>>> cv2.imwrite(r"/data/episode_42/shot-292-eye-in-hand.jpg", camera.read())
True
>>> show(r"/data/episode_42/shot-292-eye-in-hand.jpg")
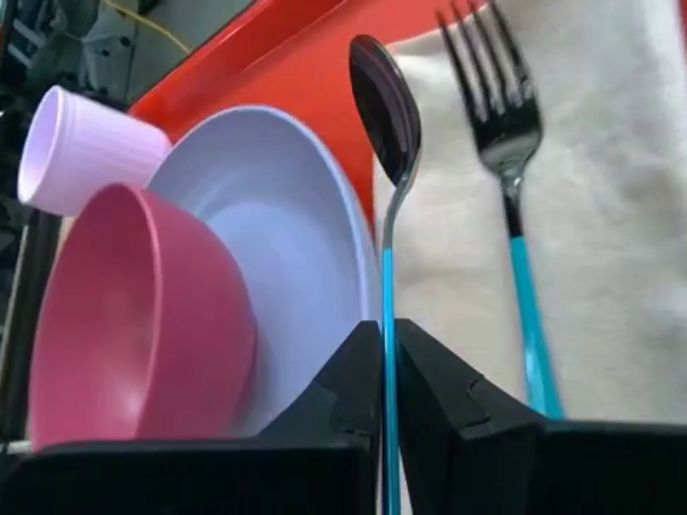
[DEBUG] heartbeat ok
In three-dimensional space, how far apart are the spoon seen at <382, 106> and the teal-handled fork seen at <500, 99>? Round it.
6 centimeters
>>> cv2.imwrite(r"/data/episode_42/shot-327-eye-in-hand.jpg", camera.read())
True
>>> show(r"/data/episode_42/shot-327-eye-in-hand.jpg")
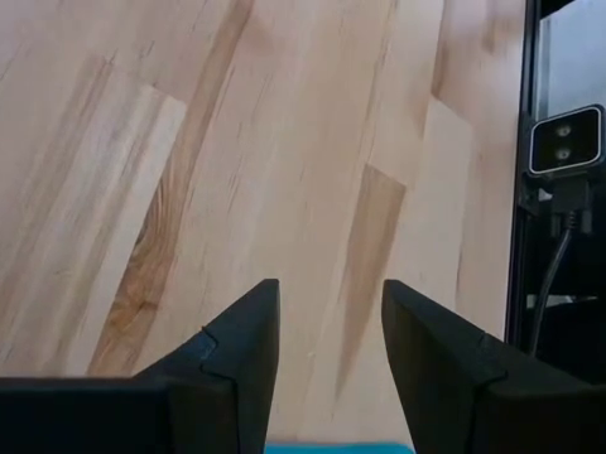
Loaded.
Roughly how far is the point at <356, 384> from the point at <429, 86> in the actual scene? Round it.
19 centimeters
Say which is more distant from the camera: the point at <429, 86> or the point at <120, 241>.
the point at <429, 86>
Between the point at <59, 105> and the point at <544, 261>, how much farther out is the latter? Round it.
13 centimeters
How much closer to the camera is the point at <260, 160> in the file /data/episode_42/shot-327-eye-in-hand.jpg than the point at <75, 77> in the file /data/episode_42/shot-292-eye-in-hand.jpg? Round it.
333 centimeters
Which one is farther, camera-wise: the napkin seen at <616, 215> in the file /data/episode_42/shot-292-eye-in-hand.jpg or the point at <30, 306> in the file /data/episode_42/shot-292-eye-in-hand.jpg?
the point at <30, 306> in the file /data/episode_42/shot-292-eye-in-hand.jpg
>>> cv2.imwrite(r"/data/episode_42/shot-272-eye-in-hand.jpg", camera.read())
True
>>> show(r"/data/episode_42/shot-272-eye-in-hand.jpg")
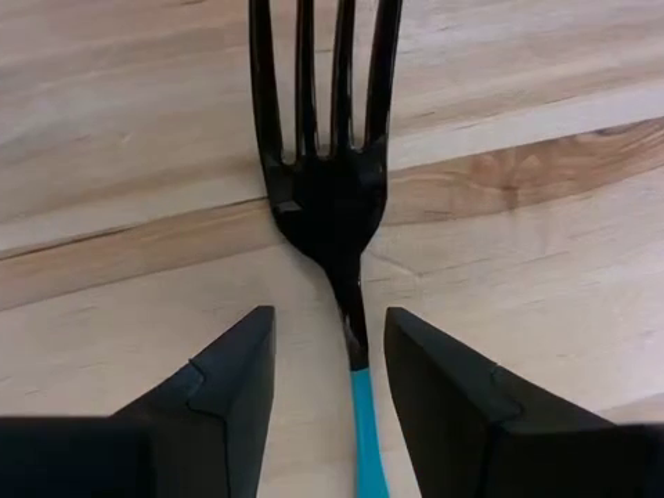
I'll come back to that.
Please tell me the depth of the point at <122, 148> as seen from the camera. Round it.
9 centimeters
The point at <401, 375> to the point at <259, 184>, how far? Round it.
5 centimeters
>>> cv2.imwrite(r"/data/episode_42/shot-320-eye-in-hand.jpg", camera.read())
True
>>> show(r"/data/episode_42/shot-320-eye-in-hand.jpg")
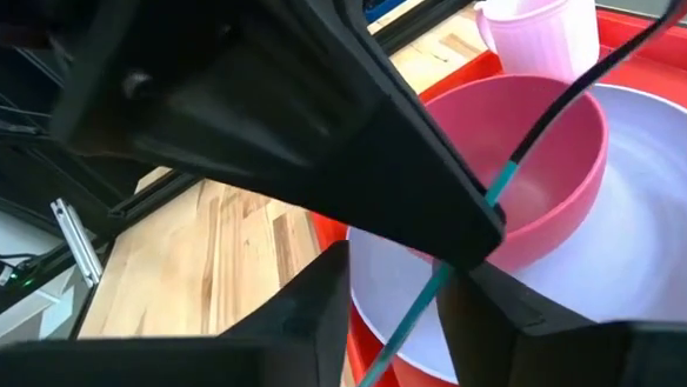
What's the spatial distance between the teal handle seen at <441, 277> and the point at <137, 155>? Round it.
7 centimeters
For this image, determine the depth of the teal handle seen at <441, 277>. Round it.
9 centimeters
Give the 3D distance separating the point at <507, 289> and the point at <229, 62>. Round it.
7 centimeters
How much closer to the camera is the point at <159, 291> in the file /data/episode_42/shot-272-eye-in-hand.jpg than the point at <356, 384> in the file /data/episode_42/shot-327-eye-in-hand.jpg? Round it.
10 centimeters
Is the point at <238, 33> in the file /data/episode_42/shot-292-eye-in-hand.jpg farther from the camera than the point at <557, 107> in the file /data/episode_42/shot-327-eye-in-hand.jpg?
no
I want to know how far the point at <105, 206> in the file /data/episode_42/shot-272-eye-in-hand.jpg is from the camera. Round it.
9 centimeters
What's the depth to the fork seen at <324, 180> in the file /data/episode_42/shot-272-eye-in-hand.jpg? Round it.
9 centimeters
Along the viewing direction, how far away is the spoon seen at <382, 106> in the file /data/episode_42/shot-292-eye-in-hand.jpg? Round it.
14 centimeters
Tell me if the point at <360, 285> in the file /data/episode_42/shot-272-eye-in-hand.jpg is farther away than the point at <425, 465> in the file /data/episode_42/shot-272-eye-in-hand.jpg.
yes
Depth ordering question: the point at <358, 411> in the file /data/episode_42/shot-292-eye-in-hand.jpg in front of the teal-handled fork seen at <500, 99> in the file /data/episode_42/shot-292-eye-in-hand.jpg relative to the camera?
yes
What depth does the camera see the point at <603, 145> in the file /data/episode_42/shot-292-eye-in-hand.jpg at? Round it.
15 centimeters
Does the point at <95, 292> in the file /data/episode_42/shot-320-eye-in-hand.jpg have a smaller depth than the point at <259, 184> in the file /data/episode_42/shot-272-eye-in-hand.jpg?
no
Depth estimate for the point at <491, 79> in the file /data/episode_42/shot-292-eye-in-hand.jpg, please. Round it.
18 centimeters
